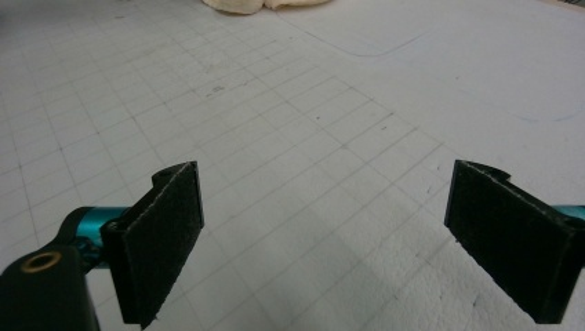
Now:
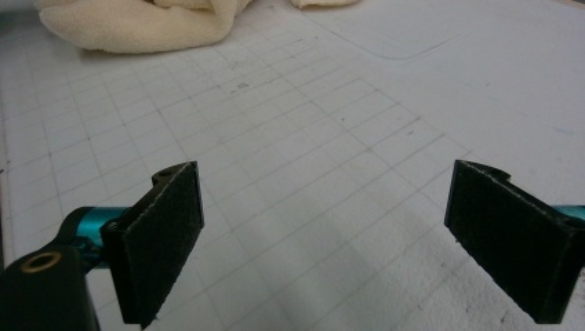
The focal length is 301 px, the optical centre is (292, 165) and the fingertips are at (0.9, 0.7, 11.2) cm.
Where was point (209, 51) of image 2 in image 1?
[184, 56]
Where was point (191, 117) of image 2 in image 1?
[166, 123]
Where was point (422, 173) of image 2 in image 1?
[396, 166]
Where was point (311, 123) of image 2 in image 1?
[286, 123]
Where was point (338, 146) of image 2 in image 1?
[314, 145]
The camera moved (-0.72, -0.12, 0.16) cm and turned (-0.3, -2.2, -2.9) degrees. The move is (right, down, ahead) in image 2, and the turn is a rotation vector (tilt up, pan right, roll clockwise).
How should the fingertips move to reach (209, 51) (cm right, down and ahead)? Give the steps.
Match in image 1: (184, 56)
Lens distortion: small
With the camera's turn undone = (184, 56) rotated by (0.3, 2.2, 2.9) degrees = (202, 51)
Parallax in x = 202 - 209 = -7 px, too small to triangulate
Depth by eye ≈ 26.6 cm
Right of the camera = (x - centre x) · depth / focal length = (209 - 292) · 26.6 / 301 = -7.3 cm
Down from the camera = (y - centre y) · depth / focal length = (51 - 165) · 26.6 / 301 = -10.1 cm
Offset = (right, down, depth) - fingertips = (-7.3, -10.1, 26.6) - (0.9, 0.7, 11.2) = (-8.2, -10.8, 15.4) cm
If I closed now, would that point be between the fingertips? no
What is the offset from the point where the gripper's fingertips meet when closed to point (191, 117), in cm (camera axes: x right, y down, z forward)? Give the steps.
Match in image 1: (166, 123)
Lens distortion: small
With the camera's turn undone = (166, 123) rotated by (0.3, 2.2, 2.9) degrees = (182, 116)
Parallax in x = 182 - 191 = -9 px, too small to triangulate
Depth by eye ≈ 20.8 cm
Right of the camera = (x - centre x) · depth / focal length = (191 - 292) · 20.8 / 301 = -7.0 cm
Down from the camera = (y - centre y) · depth / focal length = (117 - 165) · 20.8 / 301 = -3.3 cm
Offset = (right, down, depth) - fingertips = (-7.0, -3.3, 20.8) - (0.9, 0.7, 11.2) = (-7.9, -4.0, 9.6) cm
If I closed now, would that point be between the fingertips? no
